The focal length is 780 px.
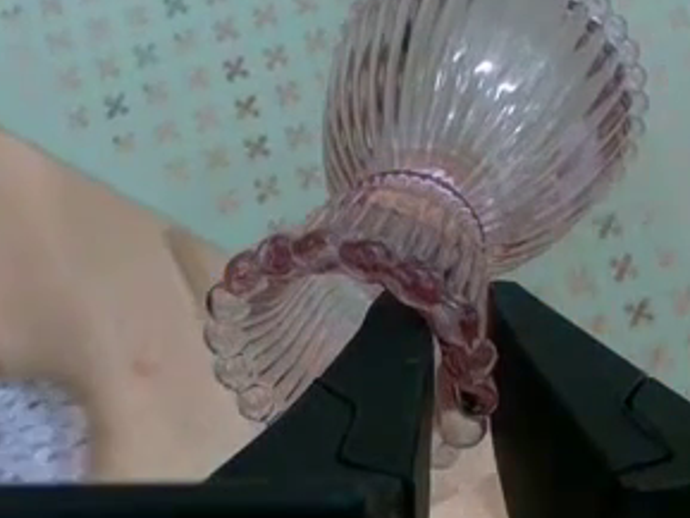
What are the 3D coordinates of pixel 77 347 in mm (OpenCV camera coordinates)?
(-116, 38, 352)

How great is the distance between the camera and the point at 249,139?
0.673 feet

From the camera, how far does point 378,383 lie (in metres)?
0.075

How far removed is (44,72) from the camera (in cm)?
21.5

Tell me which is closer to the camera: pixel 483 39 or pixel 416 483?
pixel 416 483

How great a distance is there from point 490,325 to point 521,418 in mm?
14

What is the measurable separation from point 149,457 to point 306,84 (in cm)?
20.4

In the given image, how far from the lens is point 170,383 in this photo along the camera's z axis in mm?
345

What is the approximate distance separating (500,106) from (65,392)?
270 millimetres

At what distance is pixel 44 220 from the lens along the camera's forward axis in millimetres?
359

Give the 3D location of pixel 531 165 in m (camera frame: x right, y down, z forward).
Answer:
(0.030, -0.015, 0.125)

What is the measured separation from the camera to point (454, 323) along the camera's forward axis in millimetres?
92

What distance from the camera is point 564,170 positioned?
128 millimetres

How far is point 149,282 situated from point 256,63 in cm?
16.8

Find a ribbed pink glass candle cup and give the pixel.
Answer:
[450,173]

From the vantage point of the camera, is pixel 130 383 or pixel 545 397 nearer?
pixel 545 397

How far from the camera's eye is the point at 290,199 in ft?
0.663

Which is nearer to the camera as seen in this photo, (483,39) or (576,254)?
(483,39)
